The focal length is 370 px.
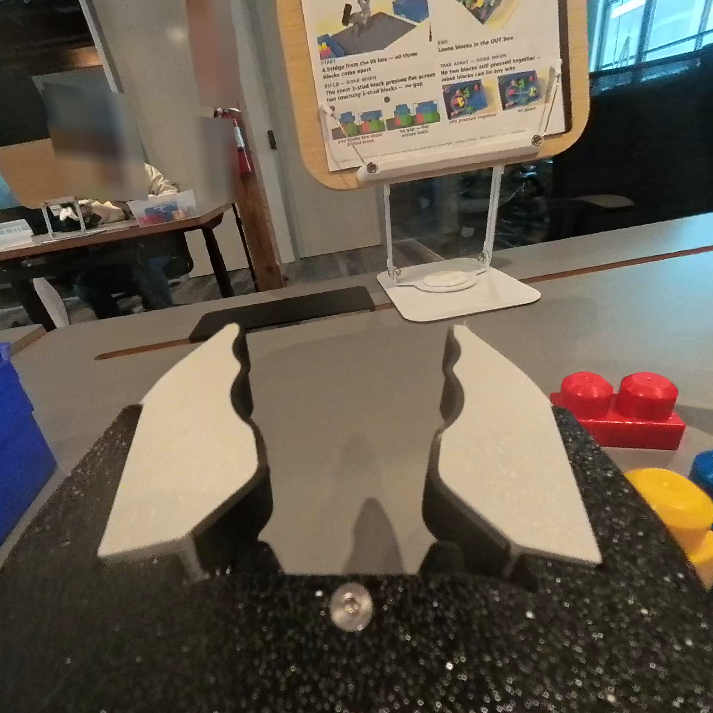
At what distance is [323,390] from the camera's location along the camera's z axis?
1.090ft

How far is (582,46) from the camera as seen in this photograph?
1.393 ft

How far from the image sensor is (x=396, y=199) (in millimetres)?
3929

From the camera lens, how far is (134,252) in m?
1.581

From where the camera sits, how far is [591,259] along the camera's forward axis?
0.542m

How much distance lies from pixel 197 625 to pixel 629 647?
0.189 ft

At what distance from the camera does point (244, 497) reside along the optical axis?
6.8cm

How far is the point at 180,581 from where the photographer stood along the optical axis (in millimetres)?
60

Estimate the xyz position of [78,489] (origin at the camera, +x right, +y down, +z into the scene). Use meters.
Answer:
(-0.052, 0.025, 0.068)

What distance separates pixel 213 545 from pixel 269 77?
4007mm

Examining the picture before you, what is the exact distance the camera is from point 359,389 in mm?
326

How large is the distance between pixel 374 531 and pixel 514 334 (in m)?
0.259

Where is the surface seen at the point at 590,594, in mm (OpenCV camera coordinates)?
(35, 35, 56)

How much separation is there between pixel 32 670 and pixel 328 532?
171 millimetres

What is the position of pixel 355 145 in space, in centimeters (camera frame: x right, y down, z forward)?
(-0.2, -24.7, 42.5)

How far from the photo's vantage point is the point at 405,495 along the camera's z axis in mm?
220

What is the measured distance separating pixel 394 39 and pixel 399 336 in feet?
1.088
